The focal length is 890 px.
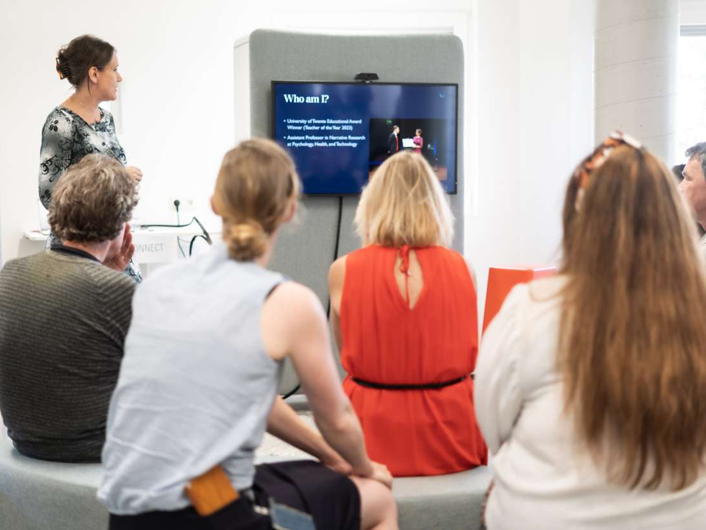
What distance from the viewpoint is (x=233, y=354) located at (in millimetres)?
1447

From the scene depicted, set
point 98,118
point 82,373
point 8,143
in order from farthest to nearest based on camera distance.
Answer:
point 8,143
point 98,118
point 82,373

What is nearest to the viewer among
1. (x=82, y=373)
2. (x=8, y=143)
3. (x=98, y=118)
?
(x=82, y=373)

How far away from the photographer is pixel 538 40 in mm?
6293

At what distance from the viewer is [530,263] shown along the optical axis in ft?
20.7

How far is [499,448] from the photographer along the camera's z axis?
5.48 feet

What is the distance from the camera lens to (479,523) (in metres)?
2.37

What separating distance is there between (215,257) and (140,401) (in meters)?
0.27

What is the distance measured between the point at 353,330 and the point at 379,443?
0.32 meters

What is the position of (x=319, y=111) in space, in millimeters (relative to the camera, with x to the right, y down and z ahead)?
(-138, -631, 3657)

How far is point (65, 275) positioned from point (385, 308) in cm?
80

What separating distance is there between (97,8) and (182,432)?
531cm

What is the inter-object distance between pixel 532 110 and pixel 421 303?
441 centimetres

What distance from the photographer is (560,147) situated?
6.22 meters

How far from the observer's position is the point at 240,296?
1.47 m

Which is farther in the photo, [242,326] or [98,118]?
[98,118]

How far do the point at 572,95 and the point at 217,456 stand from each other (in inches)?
207

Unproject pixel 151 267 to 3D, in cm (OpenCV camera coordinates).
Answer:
(-140, 2, 618)

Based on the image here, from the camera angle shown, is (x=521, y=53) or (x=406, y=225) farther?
(x=521, y=53)

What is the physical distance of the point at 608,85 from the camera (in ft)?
15.8

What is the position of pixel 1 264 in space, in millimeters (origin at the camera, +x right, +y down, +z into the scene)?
(-1983, -2, 5012)

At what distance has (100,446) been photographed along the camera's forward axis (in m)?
2.29

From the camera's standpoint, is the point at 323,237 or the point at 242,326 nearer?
the point at 242,326
